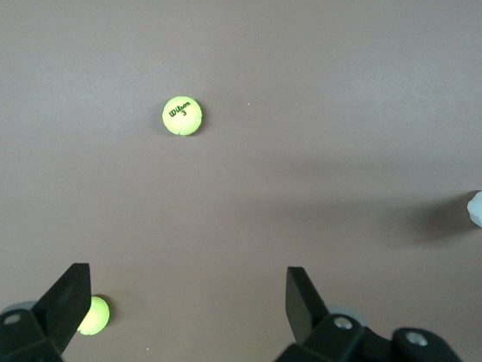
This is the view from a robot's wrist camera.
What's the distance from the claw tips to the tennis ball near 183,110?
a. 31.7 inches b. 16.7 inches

b

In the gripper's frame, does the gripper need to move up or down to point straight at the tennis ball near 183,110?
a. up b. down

a

